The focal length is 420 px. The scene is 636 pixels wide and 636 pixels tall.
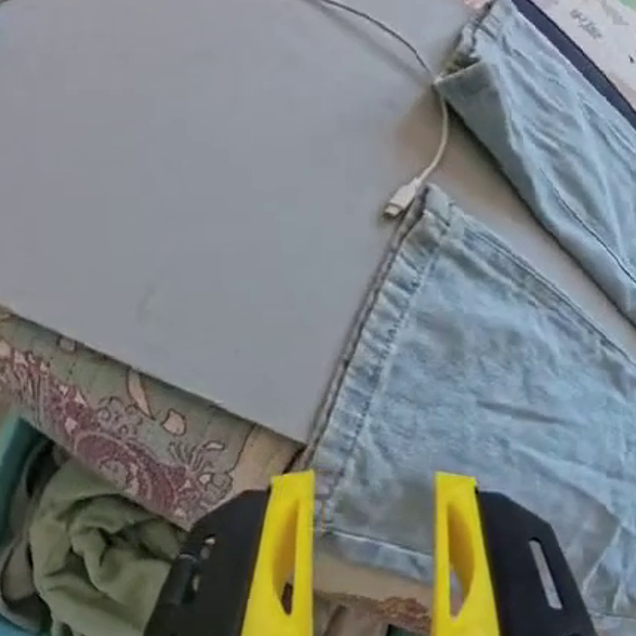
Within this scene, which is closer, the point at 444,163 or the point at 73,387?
the point at 73,387

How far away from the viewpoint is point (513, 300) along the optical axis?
0.293 metres

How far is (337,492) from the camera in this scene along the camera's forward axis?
0.236 m

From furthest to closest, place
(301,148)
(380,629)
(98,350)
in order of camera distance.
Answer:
(380,629) > (301,148) > (98,350)

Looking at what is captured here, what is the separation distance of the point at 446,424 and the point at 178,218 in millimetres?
212

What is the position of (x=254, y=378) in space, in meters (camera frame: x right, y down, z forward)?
(-0.036, 0.033, 0.236)

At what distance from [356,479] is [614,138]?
0.474 m

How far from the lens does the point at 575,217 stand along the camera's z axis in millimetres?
336

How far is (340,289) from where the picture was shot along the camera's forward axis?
26.3cm

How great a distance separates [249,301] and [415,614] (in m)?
0.265

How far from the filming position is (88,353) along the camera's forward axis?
0.746 feet

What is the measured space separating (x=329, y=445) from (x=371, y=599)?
140 millimetres

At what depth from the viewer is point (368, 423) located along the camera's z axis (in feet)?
0.807

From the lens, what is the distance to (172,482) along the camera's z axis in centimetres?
23.8

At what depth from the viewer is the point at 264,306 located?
0.248m

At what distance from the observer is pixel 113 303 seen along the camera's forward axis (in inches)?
8.91

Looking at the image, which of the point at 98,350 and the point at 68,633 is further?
the point at 68,633

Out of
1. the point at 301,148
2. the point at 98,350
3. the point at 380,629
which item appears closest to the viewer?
the point at 98,350

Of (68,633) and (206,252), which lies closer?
(206,252)

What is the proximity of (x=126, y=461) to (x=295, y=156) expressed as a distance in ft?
0.718

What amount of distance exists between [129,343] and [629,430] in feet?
1.349

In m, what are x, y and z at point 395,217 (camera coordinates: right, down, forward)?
(0.050, -0.070, 0.285)

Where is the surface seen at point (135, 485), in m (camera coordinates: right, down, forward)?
(-0.121, 0.098, 0.241)
